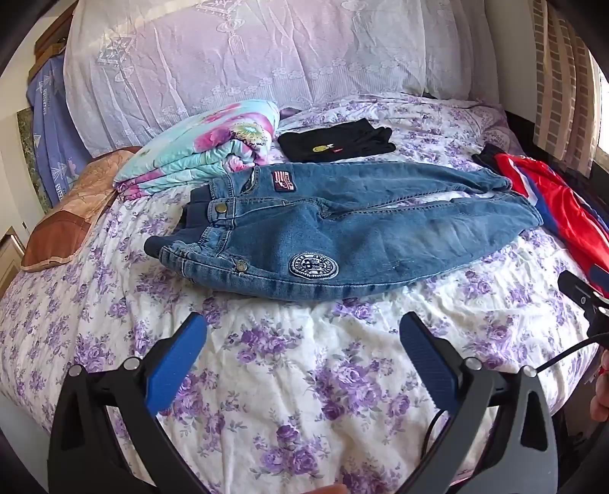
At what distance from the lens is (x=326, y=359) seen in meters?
0.193

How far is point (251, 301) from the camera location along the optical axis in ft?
0.768

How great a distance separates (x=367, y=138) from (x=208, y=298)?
53.1cm

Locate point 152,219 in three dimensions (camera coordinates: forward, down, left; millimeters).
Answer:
(400, -61, 301)

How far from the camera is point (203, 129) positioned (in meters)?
0.509

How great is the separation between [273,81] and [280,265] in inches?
30.20

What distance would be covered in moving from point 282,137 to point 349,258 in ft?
1.730

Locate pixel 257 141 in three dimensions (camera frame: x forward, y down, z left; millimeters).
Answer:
(460, -232, 96)

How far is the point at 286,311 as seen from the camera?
22.1 cm

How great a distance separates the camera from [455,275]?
0.241 metres

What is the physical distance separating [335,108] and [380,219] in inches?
22.66

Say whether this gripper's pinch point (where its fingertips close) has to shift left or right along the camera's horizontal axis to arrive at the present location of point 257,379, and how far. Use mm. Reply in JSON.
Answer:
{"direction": "left", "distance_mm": 37}

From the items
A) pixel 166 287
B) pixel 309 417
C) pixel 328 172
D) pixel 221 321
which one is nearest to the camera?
pixel 309 417

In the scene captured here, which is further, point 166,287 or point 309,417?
point 166,287

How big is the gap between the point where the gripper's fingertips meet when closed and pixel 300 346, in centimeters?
8.0

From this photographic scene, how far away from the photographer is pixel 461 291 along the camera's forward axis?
0.223 meters

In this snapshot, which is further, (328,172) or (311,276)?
(328,172)

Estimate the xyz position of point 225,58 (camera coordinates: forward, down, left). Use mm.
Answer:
(587, -673, 271)

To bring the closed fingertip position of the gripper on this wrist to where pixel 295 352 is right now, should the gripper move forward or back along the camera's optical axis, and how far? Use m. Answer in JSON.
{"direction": "forward", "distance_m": 0.058}

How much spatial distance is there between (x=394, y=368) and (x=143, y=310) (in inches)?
11.29

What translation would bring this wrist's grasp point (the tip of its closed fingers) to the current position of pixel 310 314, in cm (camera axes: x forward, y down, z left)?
(9.6, 3.0, -0.9)

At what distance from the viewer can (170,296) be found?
25.3 cm

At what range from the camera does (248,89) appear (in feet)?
2.268

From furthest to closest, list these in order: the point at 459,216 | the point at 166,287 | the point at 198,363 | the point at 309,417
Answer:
the point at 459,216 → the point at 166,287 → the point at 198,363 → the point at 309,417

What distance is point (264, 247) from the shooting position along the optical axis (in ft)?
0.899

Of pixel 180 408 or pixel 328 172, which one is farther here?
pixel 328 172

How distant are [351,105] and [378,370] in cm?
79.4
